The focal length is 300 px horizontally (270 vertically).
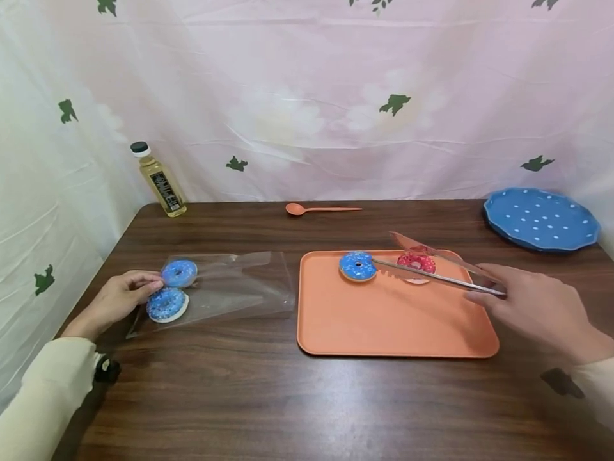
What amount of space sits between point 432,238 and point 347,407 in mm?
387

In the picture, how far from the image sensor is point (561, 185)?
0.649 m

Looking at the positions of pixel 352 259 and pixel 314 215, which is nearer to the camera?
pixel 352 259

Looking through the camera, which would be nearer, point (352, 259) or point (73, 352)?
point (73, 352)

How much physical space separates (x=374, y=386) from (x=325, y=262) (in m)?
0.239

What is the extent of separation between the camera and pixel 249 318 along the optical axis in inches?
19.99

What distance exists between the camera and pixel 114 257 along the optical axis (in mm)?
621

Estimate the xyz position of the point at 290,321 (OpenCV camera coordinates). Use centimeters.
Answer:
(-2.7, 17.0, 49.9)

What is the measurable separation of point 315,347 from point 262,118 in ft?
1.483

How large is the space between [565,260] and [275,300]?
0.560 metres

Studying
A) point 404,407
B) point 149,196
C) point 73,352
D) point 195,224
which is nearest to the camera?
point 73,352

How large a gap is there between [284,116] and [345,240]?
29.2cm

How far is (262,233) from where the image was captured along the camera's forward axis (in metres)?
0.651

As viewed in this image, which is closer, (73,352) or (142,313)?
(73,352)

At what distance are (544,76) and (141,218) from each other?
0.859m

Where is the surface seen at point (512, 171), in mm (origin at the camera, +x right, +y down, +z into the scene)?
(442, -141, 653)

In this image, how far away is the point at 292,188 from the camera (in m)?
0.683

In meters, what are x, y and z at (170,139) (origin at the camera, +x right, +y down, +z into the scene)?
(-0.284, -0.212, 0.605)

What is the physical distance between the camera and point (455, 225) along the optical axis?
2.116ft

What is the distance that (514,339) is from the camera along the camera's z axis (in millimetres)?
452

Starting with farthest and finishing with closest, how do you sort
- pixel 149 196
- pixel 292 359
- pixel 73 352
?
pixel 149 196 > pixel 292 359 > pixel 73 352

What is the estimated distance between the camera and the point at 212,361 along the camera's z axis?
18.05 inches

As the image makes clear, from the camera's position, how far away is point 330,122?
55.7 cm
